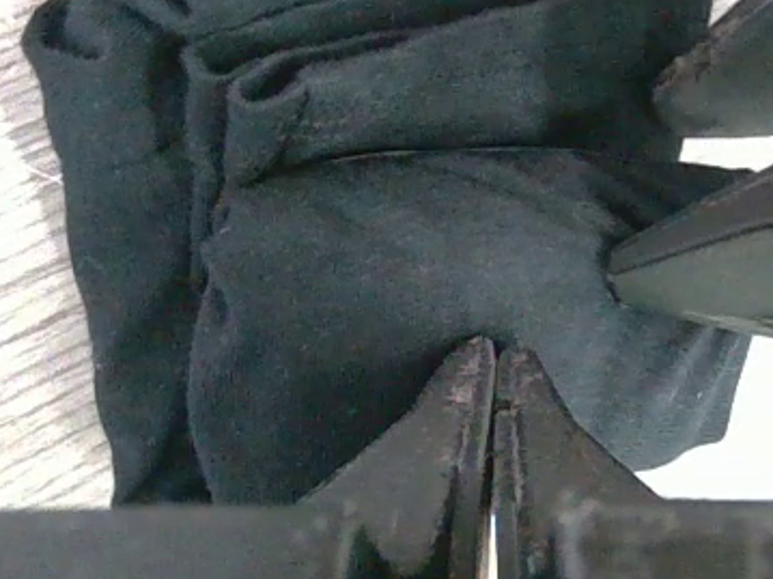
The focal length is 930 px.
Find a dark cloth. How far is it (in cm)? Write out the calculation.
Location: (367, 149)
Endpoints: (56, 147), (648, 101)
Apparent span = sqrt((648 - 56)^2 + (147 - 101)^2) = 594 px
Actual span: about 9.4 cm
Depth = focal length * actual span / apparent span = 930 * 9.4 / 594 = 14.7 cm
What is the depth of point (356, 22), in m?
0.137
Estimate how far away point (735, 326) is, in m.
0.148
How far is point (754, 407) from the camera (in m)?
0.214
